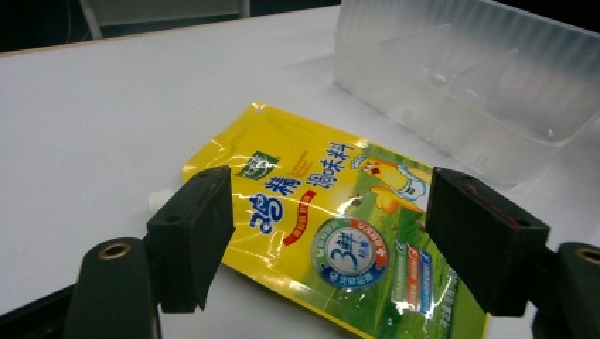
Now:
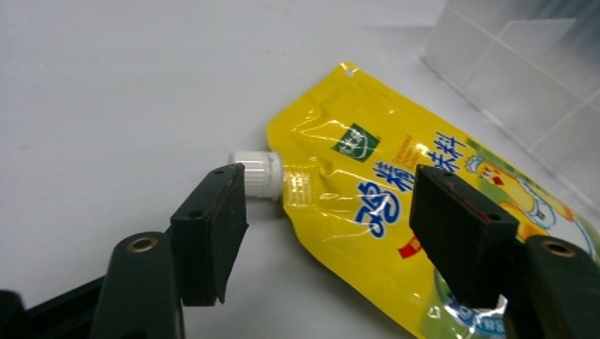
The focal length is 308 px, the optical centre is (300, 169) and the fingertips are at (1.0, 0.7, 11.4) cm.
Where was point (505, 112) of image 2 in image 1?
[401, 112]
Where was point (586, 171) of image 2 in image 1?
[473, 148]
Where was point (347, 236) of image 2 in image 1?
[244, 238]
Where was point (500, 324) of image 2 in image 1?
[360, 279]
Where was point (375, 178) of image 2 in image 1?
[264, 190]
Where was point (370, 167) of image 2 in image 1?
[262, 182]
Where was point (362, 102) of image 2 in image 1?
[268, 131]
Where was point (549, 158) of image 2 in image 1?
[446, 143]
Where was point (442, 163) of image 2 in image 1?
[331, 166]
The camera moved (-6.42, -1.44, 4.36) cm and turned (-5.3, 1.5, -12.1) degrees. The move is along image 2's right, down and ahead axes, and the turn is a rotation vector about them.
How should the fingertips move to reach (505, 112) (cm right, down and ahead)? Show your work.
In image 1: (401, 112)
Lens distortion: small
With the camera's turn undone = (401, 112) rotated by (5.3, -1.5, 12.1) degrees = (407, 105)
Shift in x = 407 - 505 = -98 px
Pixels from centre = 407 - 300 = 107 px
Depth = (focal length * move right - pixels from centre * move ahead) / shift = (308 * (-6.42) - 107 * 4.36) / (-98) = (-1977.36 - 466.52) / (-98) = -2443.88 / (-98) = 24.9 cm
Right of the camera ≈ 16.8 cm
Down from the camera ≈ -4.7 cm
Offset = (right, down, depth) - fingertips = (16.8, -4.7, 24.9) - (1.0, 0.7, 11.4) = (15.8, -5.4, 13.5) cm
If I closed now, would that point be between the fingertips? no
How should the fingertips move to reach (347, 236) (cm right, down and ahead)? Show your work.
In image 1: (244, 238)
Lens distortion: small
With the camera's turn undone = (244, 238) rotated by (5.3, -1.5, 12.1) degrees = (226, 195)
Shift in x = 226 - 347 = -121 px
Pixels from centre = 226 - 300 = -74 px
Depth = (focal length * move right - pixels from centre * move ahead) / shift = (308 * (-6.42) - (-74) * 4.36) / (-121) = (-1977.36 - (-322.64)) / (-121) = -1654.72 / (-121) = 13.7 cm
Right of the camera = (x - centre x) * depth / focal length = (347 - 300) * 13.7 / 308 = 2.1 cm
Down from the camera = (y - centre y) * depth / focal length = (236 - 169) * 13.7 / 308 = 3.0 cm
Offset = (right, down, depth) - fingertips = (2.1, 3.0, 13.7) - (1.0, 0.7, 11.4) = (1.1, 2.3, 2.3) cm
If I closed now, would that point be between the fingertips? no
